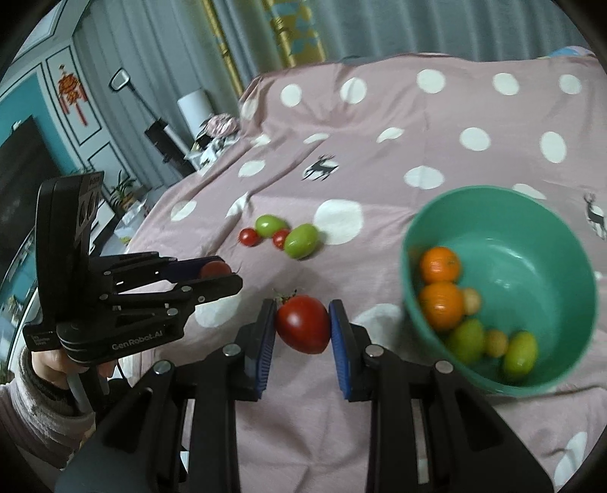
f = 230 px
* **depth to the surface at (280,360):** 207 millimeters.
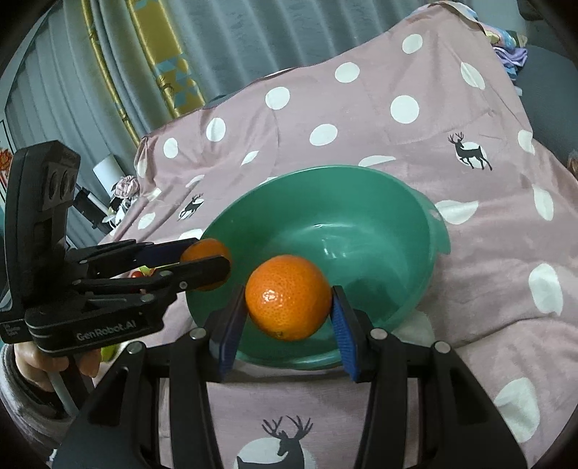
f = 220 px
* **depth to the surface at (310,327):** 95 millimeters.
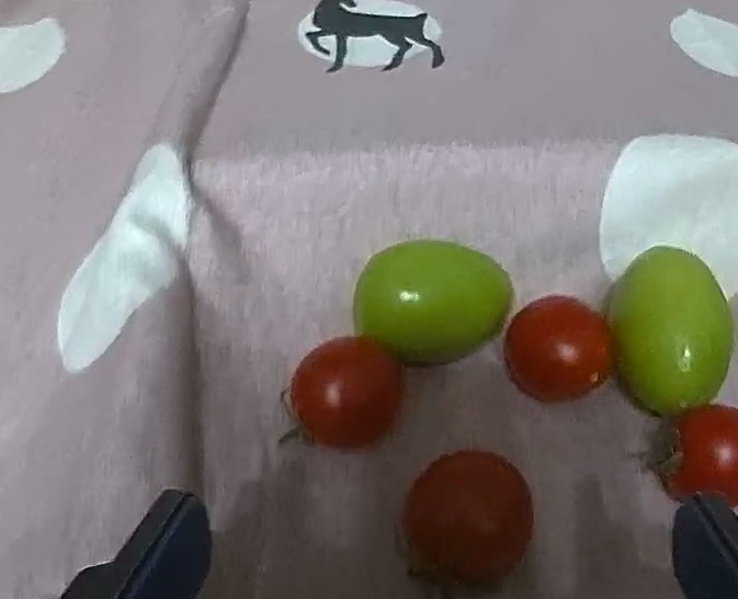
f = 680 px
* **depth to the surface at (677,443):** 155 millimeters.
